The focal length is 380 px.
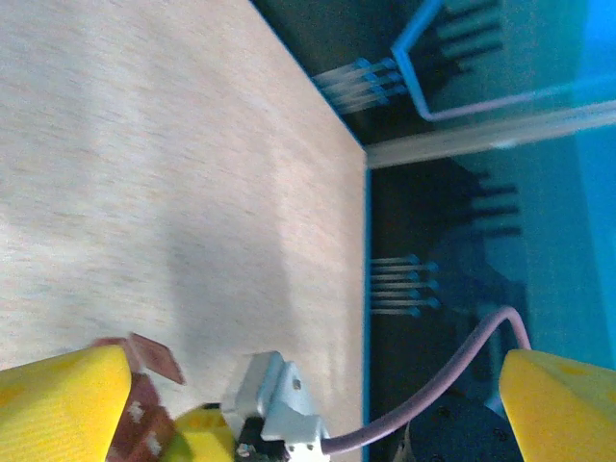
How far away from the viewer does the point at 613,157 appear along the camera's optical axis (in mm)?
679

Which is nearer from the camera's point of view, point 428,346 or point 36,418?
point 36,418

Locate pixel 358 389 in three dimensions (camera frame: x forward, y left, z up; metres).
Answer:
(0.696, -0.094, -0.296)

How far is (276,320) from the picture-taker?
0.481m

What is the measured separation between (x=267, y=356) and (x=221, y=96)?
1.049 ft

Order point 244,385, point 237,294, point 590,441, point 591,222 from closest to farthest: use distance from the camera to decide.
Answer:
point 590,441
point 244,385
point 237,294
point 591,222

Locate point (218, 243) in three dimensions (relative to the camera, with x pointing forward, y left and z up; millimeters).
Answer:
(399, 96, -14)

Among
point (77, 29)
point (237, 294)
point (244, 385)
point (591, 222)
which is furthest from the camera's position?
point (591, 222)

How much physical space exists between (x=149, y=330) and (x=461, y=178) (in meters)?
0.698

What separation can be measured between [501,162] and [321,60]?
0.427 metres

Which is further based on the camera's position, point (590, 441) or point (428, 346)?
point (428, 346)

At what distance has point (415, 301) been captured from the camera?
772 mm

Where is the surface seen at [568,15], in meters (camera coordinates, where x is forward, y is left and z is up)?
(0.530, -0.372, 0.306)

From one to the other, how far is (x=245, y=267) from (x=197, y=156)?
136mm

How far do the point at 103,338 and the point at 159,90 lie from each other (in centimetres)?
22.3

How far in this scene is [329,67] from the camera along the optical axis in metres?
0.651

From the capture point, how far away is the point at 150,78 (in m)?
0.340

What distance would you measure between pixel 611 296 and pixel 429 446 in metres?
0.638

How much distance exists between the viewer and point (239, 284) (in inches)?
16.68

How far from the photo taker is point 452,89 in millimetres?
687

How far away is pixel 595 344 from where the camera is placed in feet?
2.016

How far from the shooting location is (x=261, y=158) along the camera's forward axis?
488 millimetres

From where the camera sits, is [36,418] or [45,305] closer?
[36,418]
